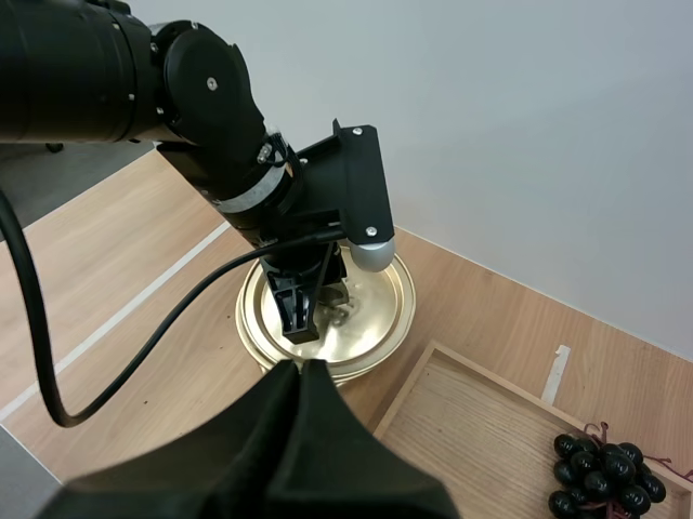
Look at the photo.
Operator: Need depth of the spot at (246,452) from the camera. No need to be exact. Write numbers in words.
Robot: six centimetres
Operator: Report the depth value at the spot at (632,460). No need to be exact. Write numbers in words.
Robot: thirty-five centimetres
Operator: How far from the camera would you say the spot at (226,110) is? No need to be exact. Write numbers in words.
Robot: twenty-three centimetres
